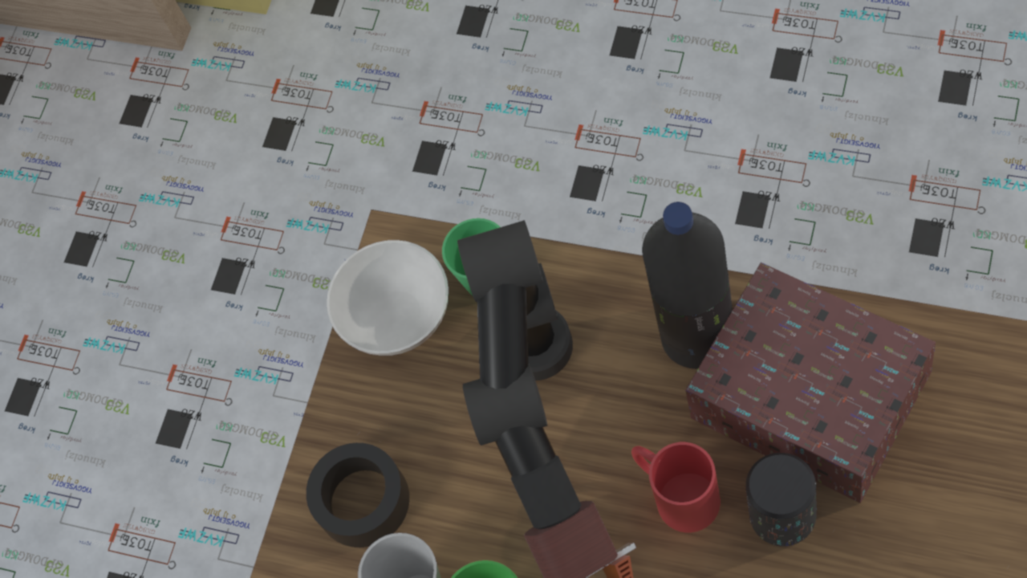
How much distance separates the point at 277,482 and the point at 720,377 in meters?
1.081

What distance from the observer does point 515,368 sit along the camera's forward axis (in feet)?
5.766

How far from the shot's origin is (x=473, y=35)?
10.093ft

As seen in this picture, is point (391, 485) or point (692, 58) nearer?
point (391, 485)

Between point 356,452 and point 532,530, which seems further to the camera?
point 356,452

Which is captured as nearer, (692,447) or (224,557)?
(692,447)

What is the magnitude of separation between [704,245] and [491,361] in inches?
10.01

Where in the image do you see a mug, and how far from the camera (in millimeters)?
(682, 483), 1957 millimeters

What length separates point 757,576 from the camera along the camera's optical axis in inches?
74.91

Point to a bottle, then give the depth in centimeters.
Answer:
(687, 282), 180.6 centimeters

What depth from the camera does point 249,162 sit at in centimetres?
304.1

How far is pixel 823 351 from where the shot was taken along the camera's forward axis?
1903mm

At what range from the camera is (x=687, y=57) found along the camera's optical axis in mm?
2985

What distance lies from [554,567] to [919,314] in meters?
0.552

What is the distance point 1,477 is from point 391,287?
106.5cm

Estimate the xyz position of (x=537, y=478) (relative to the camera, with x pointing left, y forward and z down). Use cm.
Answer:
(-2.5, 176.4, 19.4)

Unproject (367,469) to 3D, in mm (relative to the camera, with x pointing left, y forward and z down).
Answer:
(172, 2026, 212)

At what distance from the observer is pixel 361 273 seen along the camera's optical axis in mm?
2111

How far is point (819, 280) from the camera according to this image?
2.769 meters
